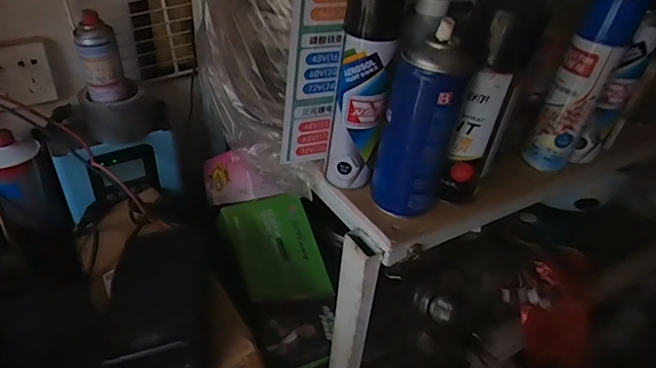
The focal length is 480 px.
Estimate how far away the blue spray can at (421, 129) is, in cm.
44.8
